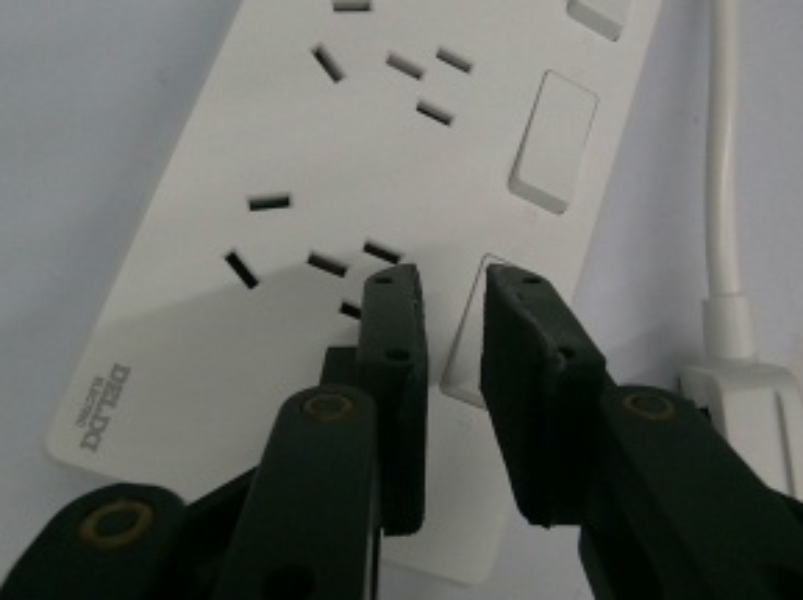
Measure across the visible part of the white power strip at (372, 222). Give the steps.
Real size ≈ 8.3 cm
Edges: (170, 161), (574, 283)
Apparent size = √((574 - 170)² + (283 - 161)²) = 422 px
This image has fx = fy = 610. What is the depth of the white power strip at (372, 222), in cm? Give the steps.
Depth = focal length × real size / apparent size = 610 × 8.3 / 422 = 12.0 cm
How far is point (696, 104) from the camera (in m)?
0.17
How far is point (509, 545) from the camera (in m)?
0.14
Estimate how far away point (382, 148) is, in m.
0.12
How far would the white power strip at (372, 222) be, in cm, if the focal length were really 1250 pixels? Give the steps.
Depth = focal length × real size / apparent size = 1250 × 8.3 / 422 = 24.6 cm
